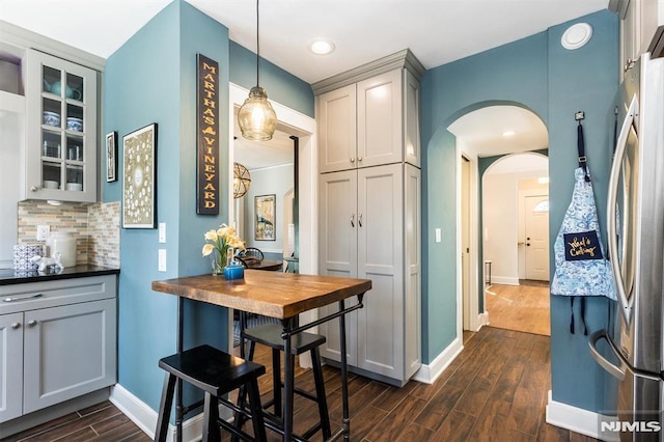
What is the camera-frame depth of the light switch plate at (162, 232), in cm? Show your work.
Edges: (162, 222), (162, 243)
True size parallel to the image plane ≈ 12.2 cm
Size in pixels = 243 - 222 = 21 px
Focal length ≈ 320 px
Distance from the camera = focal length * true size / size in pixels = 320 * 12.2 / 21 = 185.9 cm
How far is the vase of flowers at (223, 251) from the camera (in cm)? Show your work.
Edges: (208, 230), (229, 264)
True size parallel to the image plane ≈ 22.5 cm
Size in pixels = sqrt((229 - 208)^2 + (264 - 230)^2) = 40 px
Distance from the camera = focal length * true size / size in pixels = 320 * 22.5 / 40 = 180.0 cm
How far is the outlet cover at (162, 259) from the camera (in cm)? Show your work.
Edges: (162, 249), (162, 271)
True size parallel to the image plane ≈ 13.4 cm
Size in pixels = 271 - 249 = 22 px
Distance from the camera = focal length * true size / size in pixels = 320 * 13.4 / 22 = 194.9 cm
